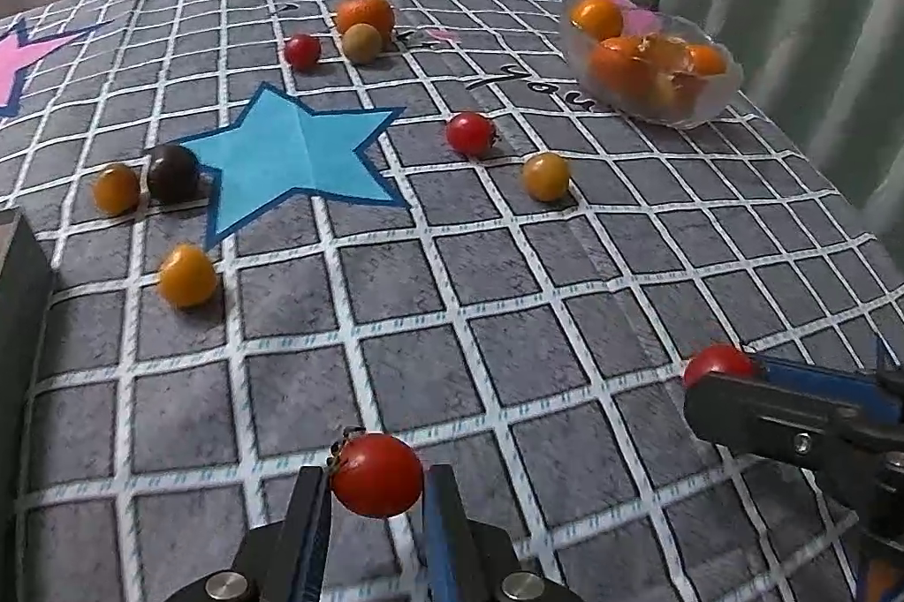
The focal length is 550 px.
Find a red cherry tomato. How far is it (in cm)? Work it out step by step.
Pixel: (378, 477)
Edge pixels: (367, 517), (389, 435)
Size in pixels = √((389 − 367)² + (517 − 435)²) = 85 px
Actual size ≈ 1.9 cm
Distance = focal length × actual size / size in pixels = 550 × 1.9 / 85 = 12.3 cm
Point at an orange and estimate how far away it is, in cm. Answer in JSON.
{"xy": [368, 7], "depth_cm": 30.3}
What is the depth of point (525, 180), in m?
0.231
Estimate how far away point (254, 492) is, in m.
0.152
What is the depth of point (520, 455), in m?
0.162
